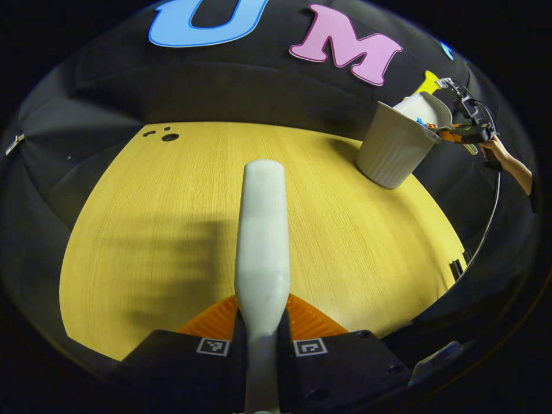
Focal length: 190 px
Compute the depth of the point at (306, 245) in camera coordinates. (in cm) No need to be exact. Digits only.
31

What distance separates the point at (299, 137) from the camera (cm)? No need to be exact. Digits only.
61

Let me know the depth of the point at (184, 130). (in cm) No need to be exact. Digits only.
51

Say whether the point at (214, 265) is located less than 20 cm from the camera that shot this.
Nope

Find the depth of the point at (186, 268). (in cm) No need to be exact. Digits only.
23

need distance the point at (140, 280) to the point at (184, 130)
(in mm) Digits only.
527

